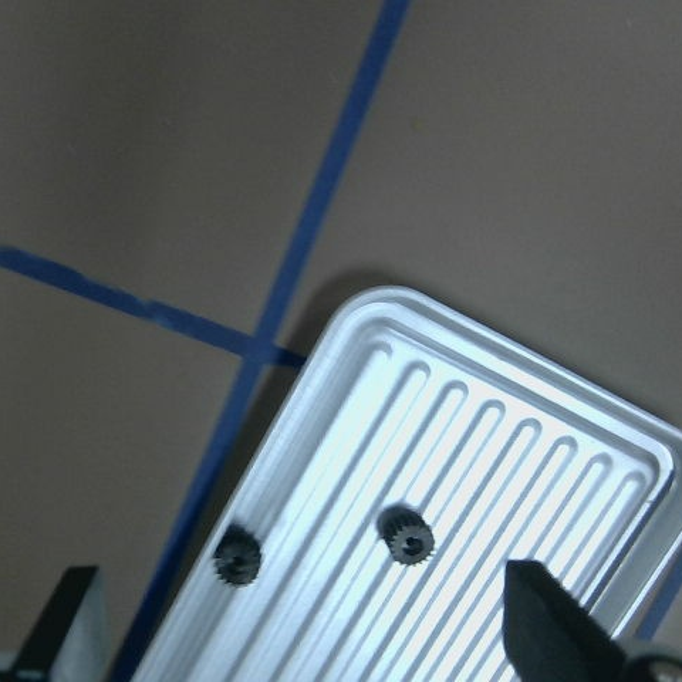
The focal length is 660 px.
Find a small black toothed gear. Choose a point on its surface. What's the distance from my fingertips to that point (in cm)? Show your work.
Where the fingertips would meet: pixel (298, 578), depth ~ 16.0 cm
Small black toothed gear: pixel (407, 533), depth ~ 29.6 cm
Ahead = object depth - fingertip depth = 29.6 - 16.0 = 13.6 cm
Right of the fingertips ~ 5.8 cm
Down from the fingertips ~ 2.9 cm
Total distance = sqrt(ahead**2 + right**2 + down**2) = sqrt(13.6**2 + 5.8**2 + 2.9**2) = 15.1 cm
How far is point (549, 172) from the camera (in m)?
0.282
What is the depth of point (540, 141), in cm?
28.0
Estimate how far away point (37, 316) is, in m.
0.282
